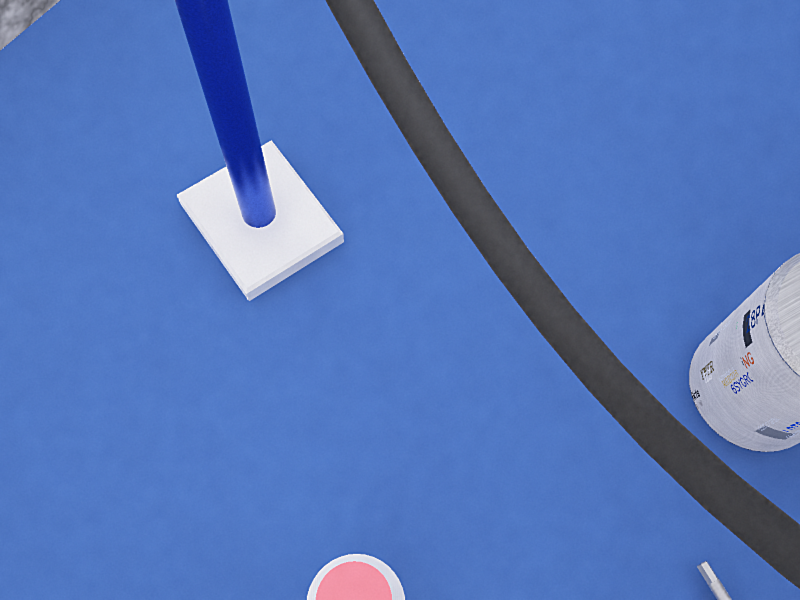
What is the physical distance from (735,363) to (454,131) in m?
0.226

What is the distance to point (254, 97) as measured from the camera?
21.60 inches

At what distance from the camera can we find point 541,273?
8.36 inches

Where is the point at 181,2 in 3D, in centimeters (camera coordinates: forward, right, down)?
(32.7, -8.3, -11.3)

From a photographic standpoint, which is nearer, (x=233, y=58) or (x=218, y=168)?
(x=233, y=58)

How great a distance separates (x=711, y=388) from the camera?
44.9 cm

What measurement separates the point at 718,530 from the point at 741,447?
0.154ft

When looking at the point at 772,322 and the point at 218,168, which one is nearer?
the point at 772,322

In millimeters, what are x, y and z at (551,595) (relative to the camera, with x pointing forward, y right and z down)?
(437, 77, 151)

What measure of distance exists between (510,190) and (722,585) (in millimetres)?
250

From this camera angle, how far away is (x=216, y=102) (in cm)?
38.4

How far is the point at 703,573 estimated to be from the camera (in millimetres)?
435

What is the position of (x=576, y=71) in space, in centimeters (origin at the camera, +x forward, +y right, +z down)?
(56.2, 11.6, -15.0)

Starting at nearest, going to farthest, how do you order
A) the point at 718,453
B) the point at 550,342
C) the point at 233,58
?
the point at 550,342, the point at 233,58, the point at 718,453

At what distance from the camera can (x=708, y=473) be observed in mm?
187

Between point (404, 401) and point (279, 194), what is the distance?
143mm

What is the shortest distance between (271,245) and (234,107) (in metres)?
0.118

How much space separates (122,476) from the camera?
1.494 ft

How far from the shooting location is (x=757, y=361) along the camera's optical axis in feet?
1.301

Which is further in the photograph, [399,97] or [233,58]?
[233,58]

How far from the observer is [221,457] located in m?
0.460

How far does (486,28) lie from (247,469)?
1.074 feet

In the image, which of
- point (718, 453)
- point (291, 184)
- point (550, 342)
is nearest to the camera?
point (550, 342)
